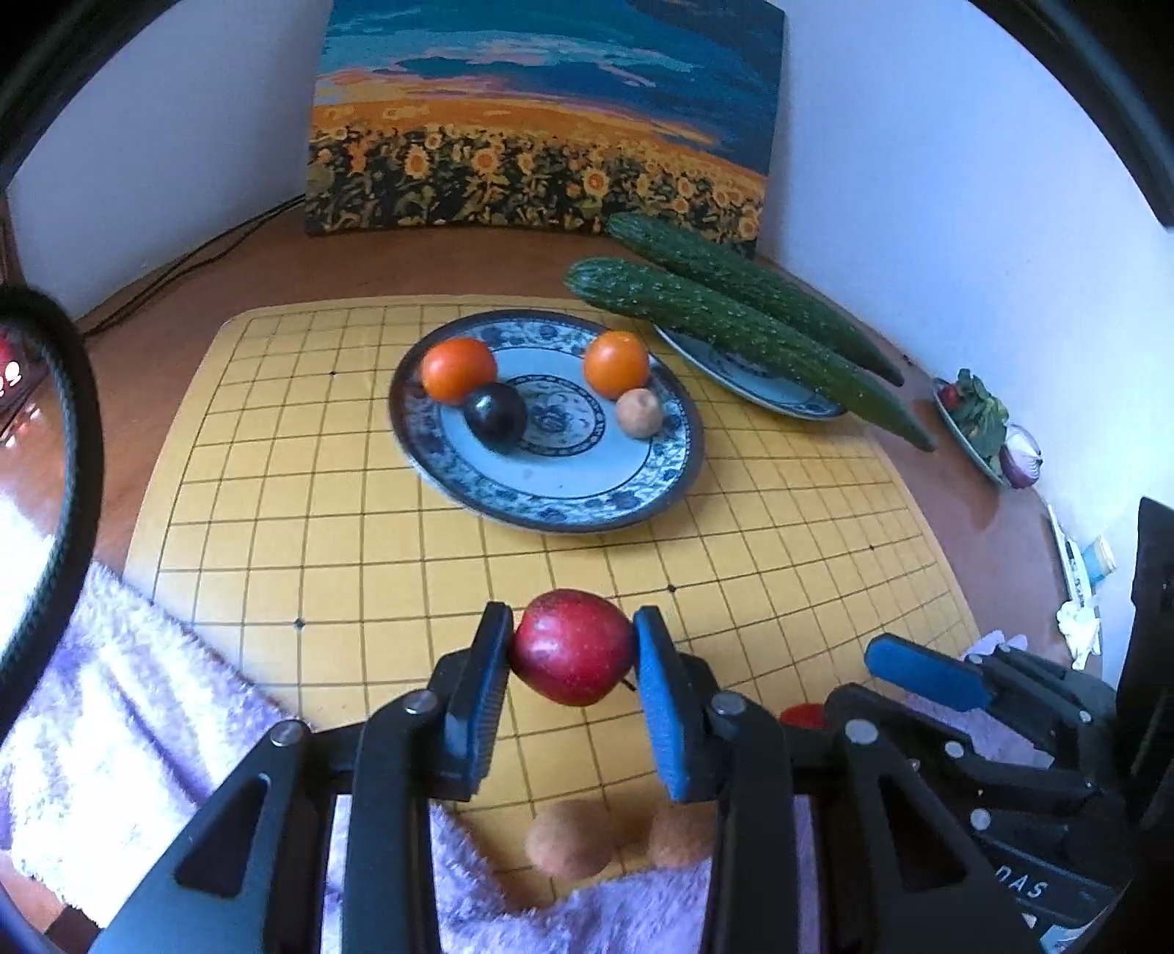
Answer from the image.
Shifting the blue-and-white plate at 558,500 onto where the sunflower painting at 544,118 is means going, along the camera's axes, 1.9 cm left, 35.3 cm up and 12.1 cm forward.
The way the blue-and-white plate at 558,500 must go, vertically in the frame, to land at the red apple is down.
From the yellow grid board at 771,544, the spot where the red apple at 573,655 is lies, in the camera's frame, 9.7 cm left, 1.5 cm down and 10.0 cm back.
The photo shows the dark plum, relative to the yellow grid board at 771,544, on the left.
